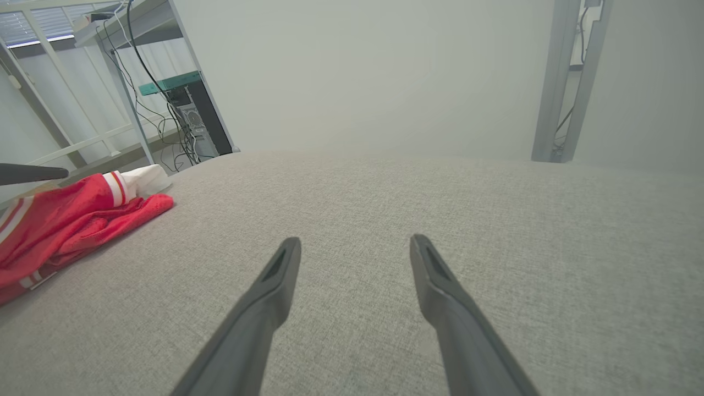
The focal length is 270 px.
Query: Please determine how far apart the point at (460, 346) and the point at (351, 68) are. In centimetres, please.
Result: 65.8cm
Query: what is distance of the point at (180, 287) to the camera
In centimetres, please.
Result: 19.9cm
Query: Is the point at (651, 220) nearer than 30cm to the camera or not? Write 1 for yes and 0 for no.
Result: 1
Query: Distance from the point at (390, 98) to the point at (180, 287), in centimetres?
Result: 55.5cm
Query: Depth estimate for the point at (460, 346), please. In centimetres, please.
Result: 6.6cm
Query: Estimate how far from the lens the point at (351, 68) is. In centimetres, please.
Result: 60.8cm
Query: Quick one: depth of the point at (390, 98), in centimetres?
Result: 60.1cm
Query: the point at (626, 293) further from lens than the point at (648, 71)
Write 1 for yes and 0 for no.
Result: 0
